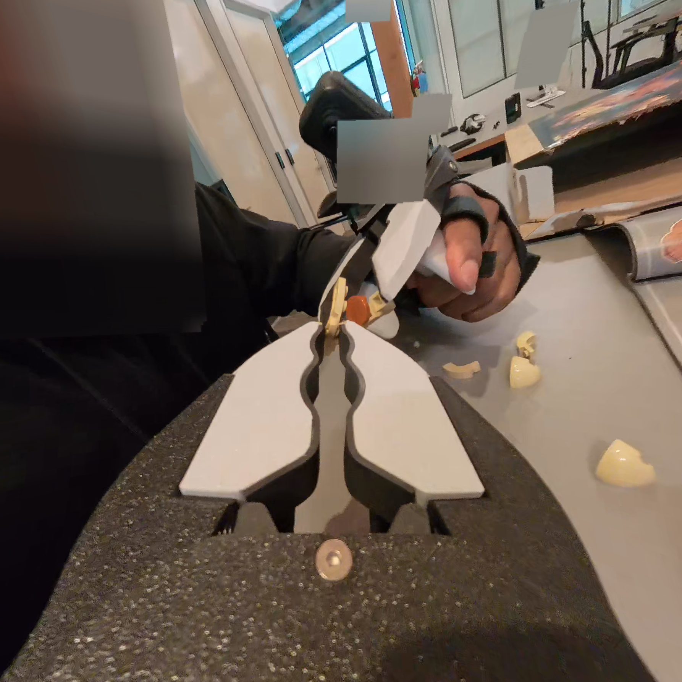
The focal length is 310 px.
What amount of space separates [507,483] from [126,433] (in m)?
0.273

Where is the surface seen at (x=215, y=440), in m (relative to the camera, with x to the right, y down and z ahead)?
(-0.030, 0.024, 0.072)

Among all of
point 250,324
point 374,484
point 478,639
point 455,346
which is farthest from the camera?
point 250,324

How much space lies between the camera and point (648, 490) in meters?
0.141

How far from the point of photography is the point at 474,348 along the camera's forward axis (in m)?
0.260

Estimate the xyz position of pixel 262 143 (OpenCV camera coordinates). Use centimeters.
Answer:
(-78.1, -191.3, 302.1)

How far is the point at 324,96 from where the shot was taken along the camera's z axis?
19.6cm

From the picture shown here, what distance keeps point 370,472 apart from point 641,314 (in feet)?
0.854

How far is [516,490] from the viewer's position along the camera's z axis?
0.065m

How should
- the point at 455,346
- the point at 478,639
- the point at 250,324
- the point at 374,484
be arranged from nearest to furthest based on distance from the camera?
the point at 478,639, the point at 374,484, the point at 455,346, the point at 250,324

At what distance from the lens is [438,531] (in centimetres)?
6.0

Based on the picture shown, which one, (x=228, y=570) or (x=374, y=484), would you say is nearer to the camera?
(x=228, y=570)

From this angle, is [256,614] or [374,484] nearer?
[256,614]

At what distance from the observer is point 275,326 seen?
0.787m

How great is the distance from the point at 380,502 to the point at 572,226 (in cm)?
38.6

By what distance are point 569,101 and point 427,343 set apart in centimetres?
195.1

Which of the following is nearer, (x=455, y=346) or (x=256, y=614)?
(x=256, y=614)

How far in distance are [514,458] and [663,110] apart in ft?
2.265

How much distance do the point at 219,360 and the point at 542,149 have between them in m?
0.446

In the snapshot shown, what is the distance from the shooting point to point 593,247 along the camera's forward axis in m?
0.311

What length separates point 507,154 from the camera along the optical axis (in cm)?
46.7

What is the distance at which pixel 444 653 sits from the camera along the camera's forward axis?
0.040m

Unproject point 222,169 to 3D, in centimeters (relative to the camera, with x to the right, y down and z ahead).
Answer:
(-96.9, -136.8, 248.4)
